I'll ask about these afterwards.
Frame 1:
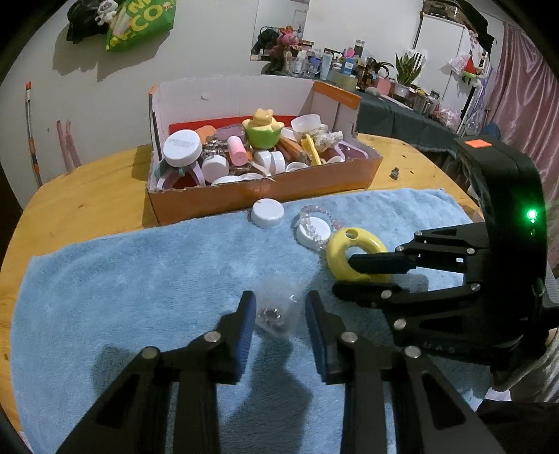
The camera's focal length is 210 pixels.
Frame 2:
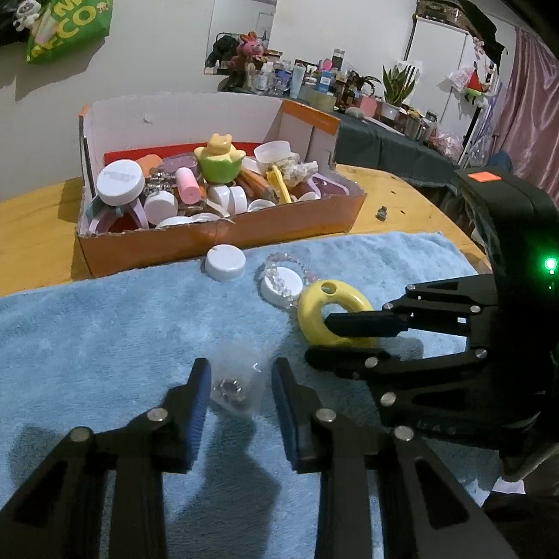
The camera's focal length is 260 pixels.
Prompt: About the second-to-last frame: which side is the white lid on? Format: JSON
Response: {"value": "left"}

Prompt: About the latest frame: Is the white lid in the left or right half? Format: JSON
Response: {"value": "left"}

